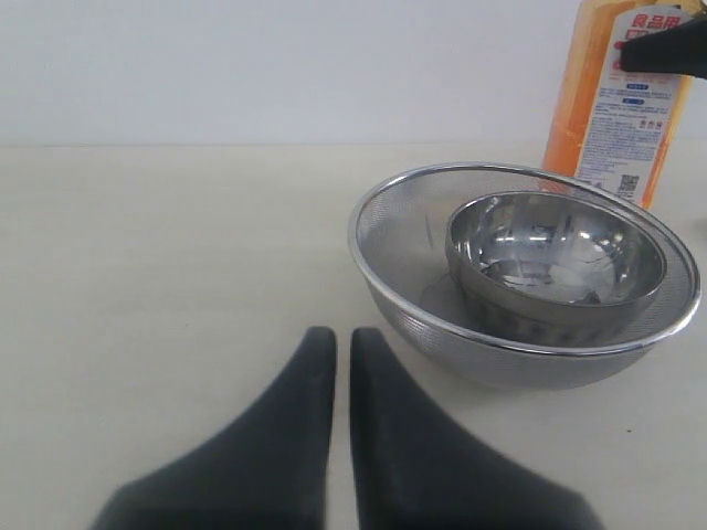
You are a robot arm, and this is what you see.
(1) From this vantage point, how far off is the point at x=149, y=329? Use cm. Answer in JSON.
Solution: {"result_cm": 39.0}
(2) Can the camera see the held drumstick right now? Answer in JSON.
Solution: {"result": false}
(3) Seen from the camera, which is farther off, the bottle or the point at x=379, y=435? Answer in JSON.
Solution: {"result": "bottle"}
